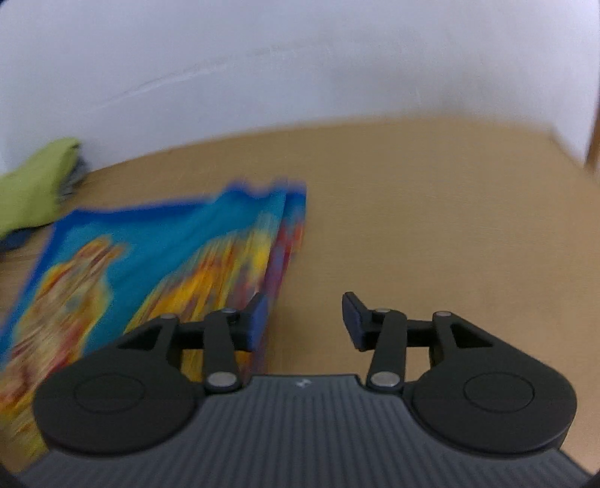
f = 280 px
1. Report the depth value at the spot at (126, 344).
76mm
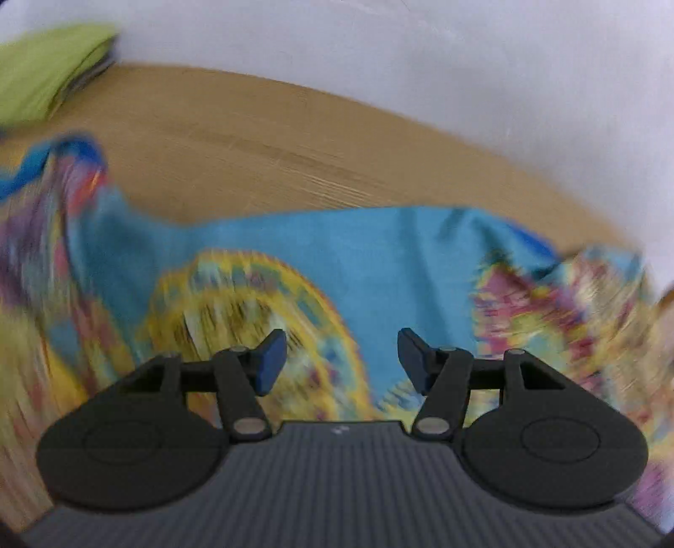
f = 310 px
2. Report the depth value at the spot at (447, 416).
63mm
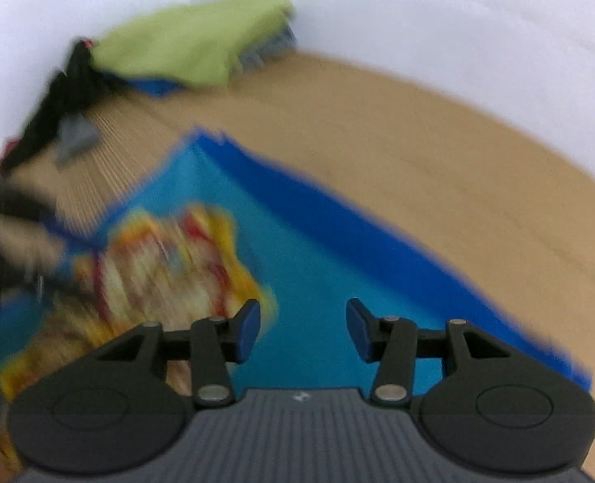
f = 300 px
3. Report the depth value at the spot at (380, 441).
42mm
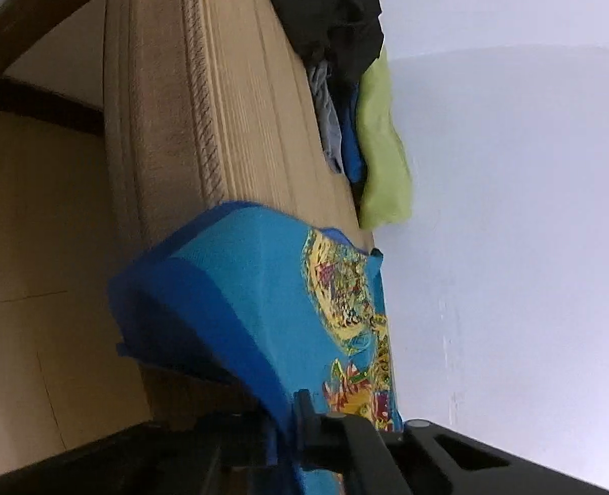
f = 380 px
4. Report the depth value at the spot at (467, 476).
62mm
